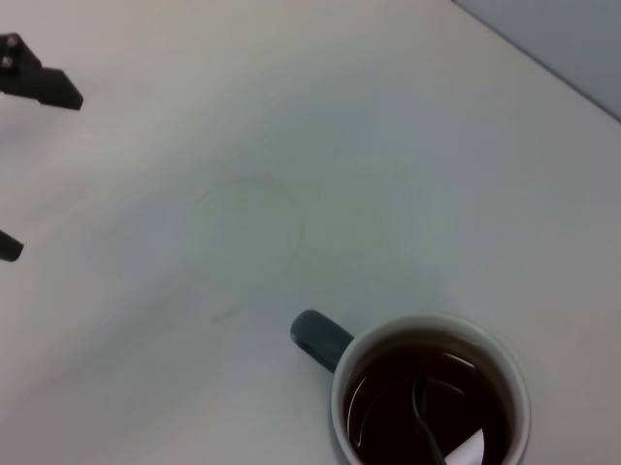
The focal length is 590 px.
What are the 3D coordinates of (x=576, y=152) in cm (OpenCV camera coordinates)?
(16.3, -5.1, 37.2)

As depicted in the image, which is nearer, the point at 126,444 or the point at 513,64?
the point at 126,444

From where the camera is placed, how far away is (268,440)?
323mm

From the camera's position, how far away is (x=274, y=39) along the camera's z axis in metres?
0.446

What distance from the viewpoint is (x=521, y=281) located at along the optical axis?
1.121 ft

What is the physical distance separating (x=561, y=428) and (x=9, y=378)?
317 millimetres

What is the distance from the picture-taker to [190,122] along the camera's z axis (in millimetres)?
423

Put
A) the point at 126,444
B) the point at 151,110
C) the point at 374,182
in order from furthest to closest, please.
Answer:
the point at 151,110 > the point at 374,182 > the point at 126,444

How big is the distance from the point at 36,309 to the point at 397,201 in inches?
9.43

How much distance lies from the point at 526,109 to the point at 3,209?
363 mm

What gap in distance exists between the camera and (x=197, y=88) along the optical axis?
1.430 feet

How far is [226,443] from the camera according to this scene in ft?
1.067

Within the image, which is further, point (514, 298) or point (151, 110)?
point (151, 110)

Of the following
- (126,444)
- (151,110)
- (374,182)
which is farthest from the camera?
(151,110)

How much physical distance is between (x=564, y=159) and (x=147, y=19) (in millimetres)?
332

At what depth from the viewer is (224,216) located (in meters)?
0.387

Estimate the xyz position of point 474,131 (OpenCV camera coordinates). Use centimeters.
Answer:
(10.4, -6.8, 38.9)

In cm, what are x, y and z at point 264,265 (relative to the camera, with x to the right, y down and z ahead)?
(-3.3, 2.0, 36.8)

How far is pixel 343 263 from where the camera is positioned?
36.1cm

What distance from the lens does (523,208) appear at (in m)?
0.361

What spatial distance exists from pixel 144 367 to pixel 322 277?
0.119 m

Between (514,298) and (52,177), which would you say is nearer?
(514,298)

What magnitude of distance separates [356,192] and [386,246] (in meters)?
0.043
